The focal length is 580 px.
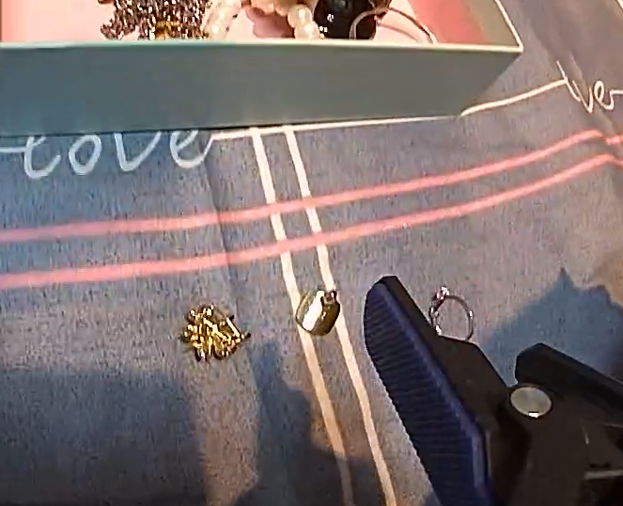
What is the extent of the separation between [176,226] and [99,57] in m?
0.062

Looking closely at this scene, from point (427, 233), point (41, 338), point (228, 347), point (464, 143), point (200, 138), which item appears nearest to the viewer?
point (41, 338)

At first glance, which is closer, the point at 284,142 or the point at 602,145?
the point at 284,142

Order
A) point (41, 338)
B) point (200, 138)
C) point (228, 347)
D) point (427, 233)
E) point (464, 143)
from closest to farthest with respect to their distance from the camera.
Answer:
point (41, 338), point (228, 347), point (200, 138), point (427, 233), point (464, 143)

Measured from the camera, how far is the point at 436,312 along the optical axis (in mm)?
213

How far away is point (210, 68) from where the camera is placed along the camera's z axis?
0.167 metres

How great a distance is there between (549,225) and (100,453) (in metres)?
0.201

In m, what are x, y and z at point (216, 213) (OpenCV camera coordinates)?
(-0.032, -0.013, 0.193)

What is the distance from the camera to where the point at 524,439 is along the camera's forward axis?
0.080 metres

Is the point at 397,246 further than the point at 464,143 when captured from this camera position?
No

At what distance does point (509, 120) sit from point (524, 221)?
5.3 centimetres

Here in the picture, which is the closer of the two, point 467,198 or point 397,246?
point 397,246

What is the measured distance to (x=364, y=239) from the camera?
0.212 metres

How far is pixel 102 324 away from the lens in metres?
0.162

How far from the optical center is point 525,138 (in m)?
0.261

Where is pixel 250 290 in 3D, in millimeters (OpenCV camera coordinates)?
(-20, 12, 190)

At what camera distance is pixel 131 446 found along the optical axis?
153mm

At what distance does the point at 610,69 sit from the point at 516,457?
0.323 metres

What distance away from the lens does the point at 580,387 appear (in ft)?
0.444

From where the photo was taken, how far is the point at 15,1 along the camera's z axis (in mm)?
186

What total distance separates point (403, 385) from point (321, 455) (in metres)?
0.080

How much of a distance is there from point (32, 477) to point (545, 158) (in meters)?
0.243

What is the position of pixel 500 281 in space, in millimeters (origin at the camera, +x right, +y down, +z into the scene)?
(77, 14, 228)
